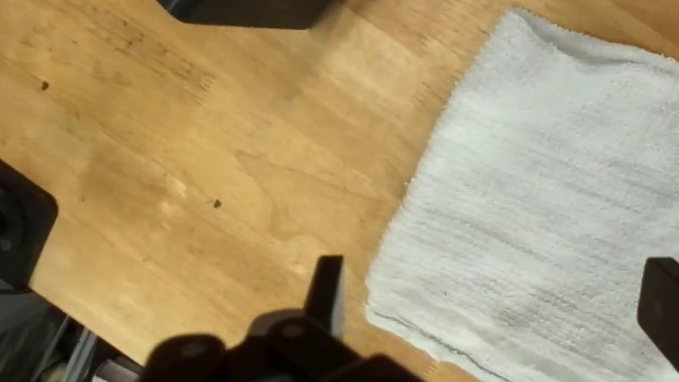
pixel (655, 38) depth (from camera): 27.2 centimeters
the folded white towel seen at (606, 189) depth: 29.4 centimeters
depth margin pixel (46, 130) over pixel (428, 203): 7.7 centimeters
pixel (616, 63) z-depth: 27.2 centimeters
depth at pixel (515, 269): 31.8 centimeters
